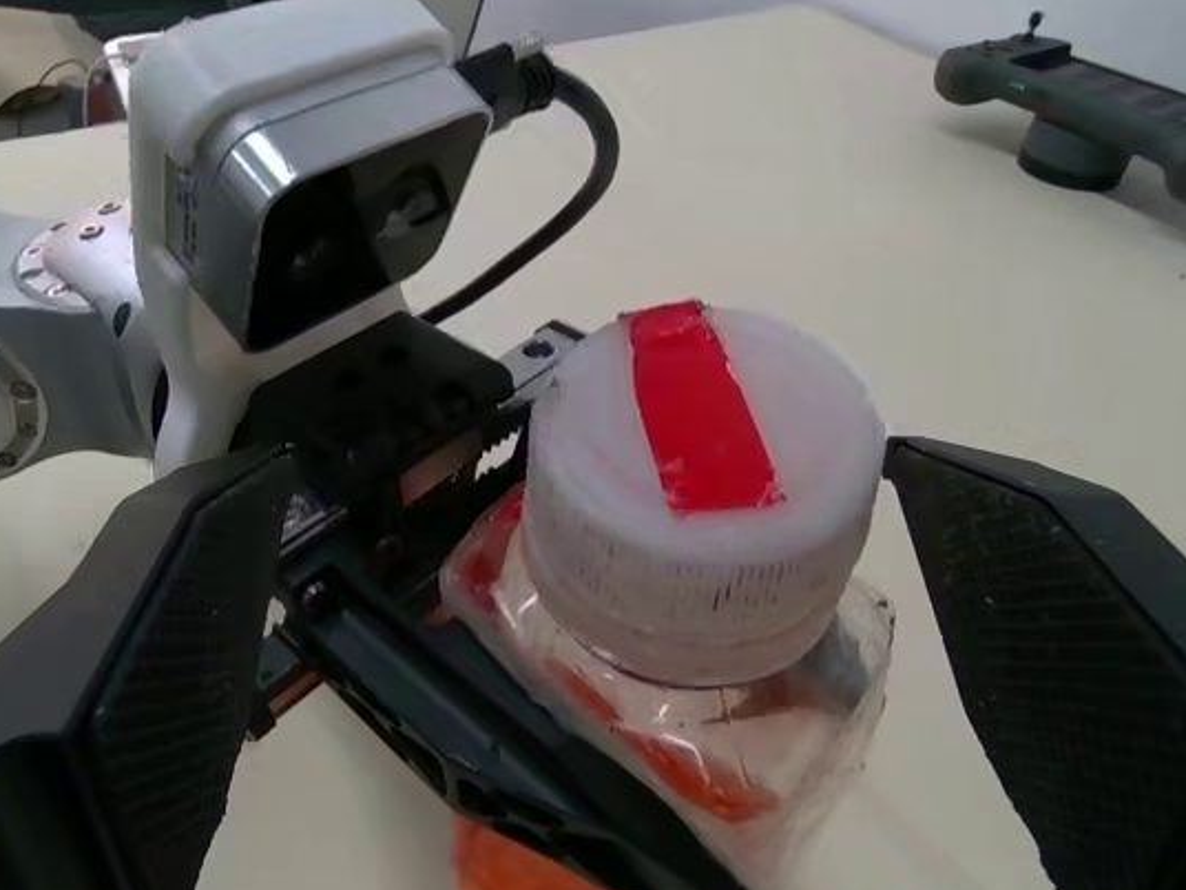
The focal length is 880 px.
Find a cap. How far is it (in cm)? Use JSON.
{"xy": [706, 454], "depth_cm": 9.6}
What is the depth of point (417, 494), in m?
0.153
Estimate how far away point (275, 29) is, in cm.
11.9
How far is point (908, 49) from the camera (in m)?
0.752
